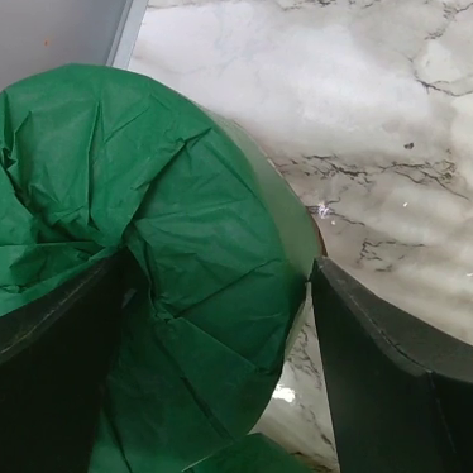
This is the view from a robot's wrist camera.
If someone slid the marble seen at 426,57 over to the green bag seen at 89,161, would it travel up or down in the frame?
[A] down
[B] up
A
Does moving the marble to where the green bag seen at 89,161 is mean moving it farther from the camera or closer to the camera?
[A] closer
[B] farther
A
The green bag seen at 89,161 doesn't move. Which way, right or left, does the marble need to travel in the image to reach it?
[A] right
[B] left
B
